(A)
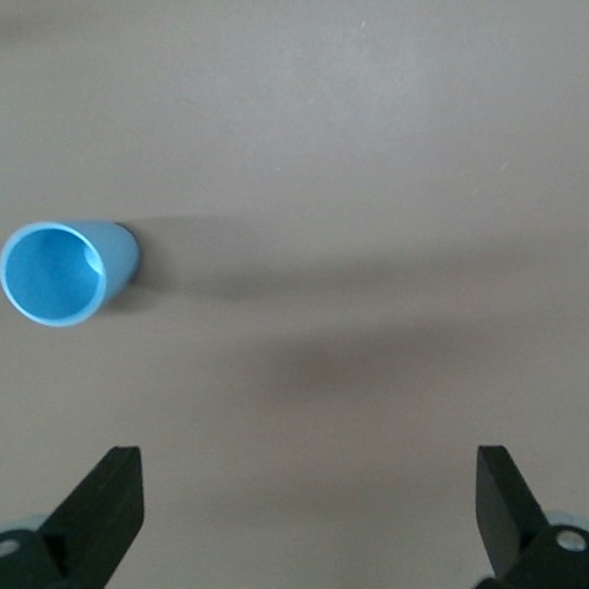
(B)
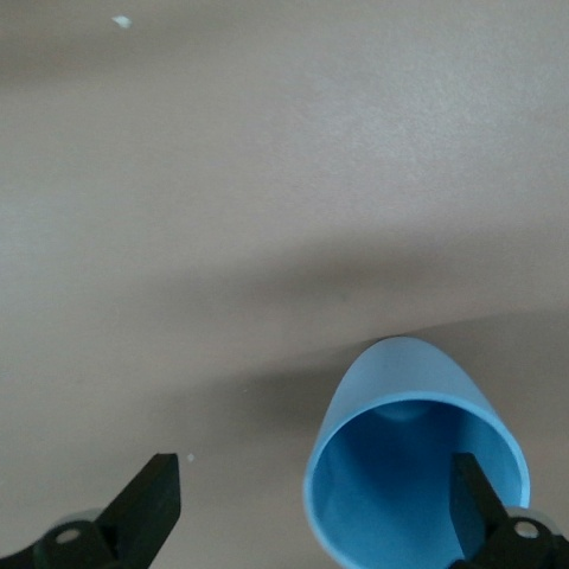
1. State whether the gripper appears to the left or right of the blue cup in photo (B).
Left.
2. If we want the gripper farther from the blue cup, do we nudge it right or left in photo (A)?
Right.
